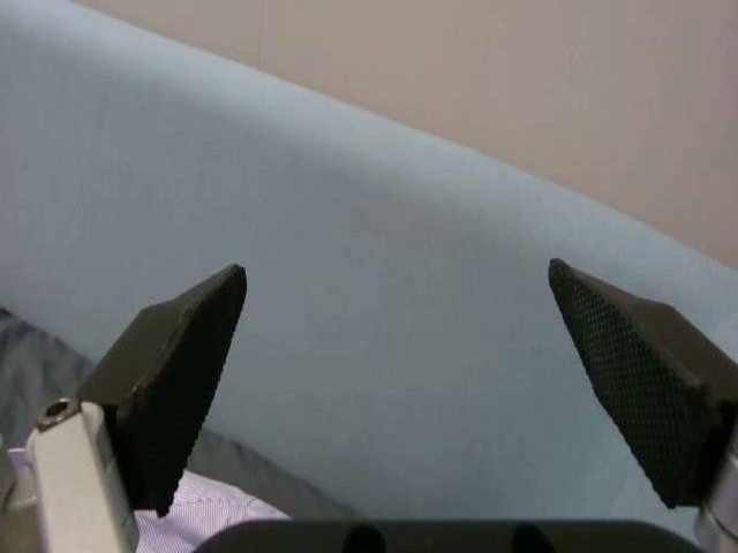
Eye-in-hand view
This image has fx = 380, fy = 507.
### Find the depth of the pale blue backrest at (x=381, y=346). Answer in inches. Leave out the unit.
18.3

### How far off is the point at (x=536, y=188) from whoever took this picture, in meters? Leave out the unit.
0.432

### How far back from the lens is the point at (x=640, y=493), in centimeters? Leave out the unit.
36.4

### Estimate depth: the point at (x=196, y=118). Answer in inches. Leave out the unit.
18.5

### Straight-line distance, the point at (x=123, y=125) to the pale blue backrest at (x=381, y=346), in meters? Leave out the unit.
0.407

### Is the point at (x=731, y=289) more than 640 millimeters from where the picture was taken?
Nope.

